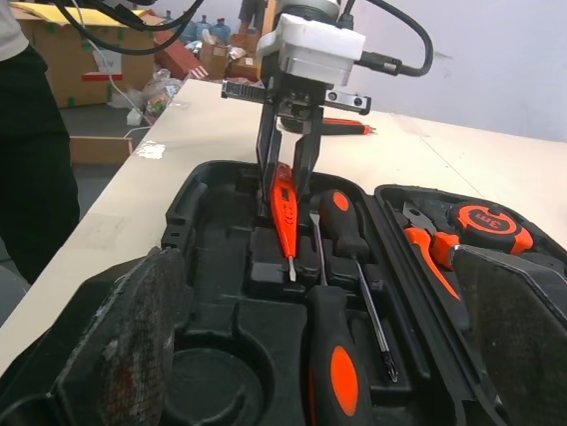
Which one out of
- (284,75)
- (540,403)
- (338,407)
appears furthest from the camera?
(284,75)

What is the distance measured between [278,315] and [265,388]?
0.127ft

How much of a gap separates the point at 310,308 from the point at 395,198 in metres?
0.175

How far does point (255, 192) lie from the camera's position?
1.007 ft

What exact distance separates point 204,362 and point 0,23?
626mm

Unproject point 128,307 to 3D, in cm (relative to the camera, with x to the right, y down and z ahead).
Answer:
(-2.6, 1.6, 6.5)

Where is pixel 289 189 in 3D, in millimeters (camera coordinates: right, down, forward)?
(5, -17, 285)

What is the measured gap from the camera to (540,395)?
2.52 inches

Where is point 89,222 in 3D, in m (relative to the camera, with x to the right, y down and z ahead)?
(-0.131, 0.006, 0.265)

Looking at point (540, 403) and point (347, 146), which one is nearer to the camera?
point (540, 403)

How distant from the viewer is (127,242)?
0.254 metres

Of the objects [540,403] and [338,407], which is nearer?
[540,403]

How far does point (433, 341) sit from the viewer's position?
18.5 centimetres

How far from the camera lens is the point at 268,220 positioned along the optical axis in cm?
27.3

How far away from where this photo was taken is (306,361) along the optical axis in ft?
0.575

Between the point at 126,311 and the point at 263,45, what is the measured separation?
0.259 metres

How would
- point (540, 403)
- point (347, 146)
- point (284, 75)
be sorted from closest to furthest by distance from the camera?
1. point (540, 403)
2. point (284, 75)
3. point (347, 146)

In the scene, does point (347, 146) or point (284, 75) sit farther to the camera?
point (347, 146)

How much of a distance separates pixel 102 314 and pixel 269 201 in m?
0.219

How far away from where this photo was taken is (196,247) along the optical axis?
0.237 m

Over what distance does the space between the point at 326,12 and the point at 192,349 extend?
0.223 meters

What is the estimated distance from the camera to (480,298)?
0.085m

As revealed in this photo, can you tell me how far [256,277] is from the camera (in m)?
0.214
